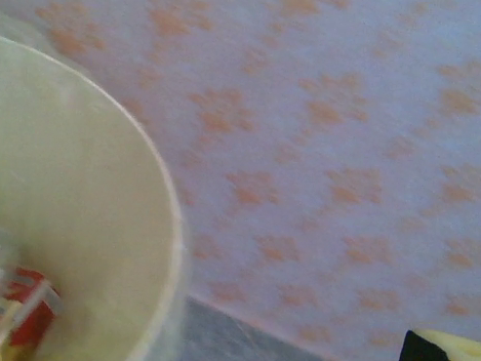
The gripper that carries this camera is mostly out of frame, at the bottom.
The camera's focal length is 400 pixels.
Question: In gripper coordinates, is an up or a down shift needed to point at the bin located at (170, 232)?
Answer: Down.

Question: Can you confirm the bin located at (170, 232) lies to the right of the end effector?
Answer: Nope.

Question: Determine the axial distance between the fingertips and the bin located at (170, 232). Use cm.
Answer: Approximately 14.3 cm.

